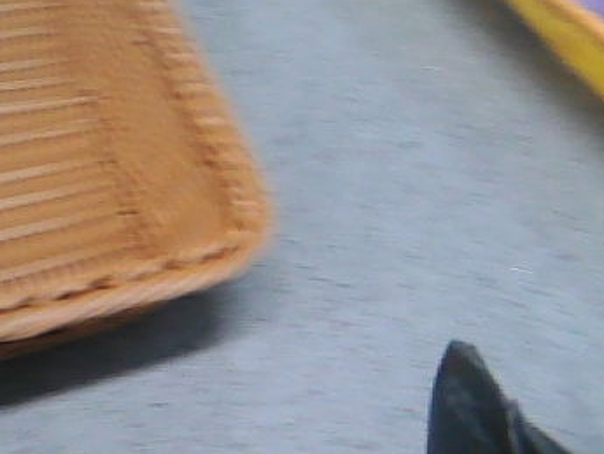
Operator: Estimate how far from the lens the surface at 363,204 is. (Unit: cm) Roughly is fine. Answer in JSON.
Robot: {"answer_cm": 41}
Operator: From where the camera stands, is the surface at 207,274 or the surface at 344,297 closer? Answer in JSON.
Robot: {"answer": "surface at 207,274"}
Operator: How far does the camera sit from the surface at 321,51? (Unit: cm) Roughly is fine. Answer in JSON.
Robot: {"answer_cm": 50}
Operator: Tell me if the surface at 482,367 is nearer to the camera than 20 centimeters. Answer in JSON.
Robot: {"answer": true}
Operator: what depth is the surface at 421,62 at
(Unit: cm) Roughly is fine. Answer in JSON.
Robot: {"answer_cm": 50}
Operator: In this picture, how far from the camera is the surface at 361,93? (Unit: cm) Roughly is fine. Answer in JSON.
Robot: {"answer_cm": 47}
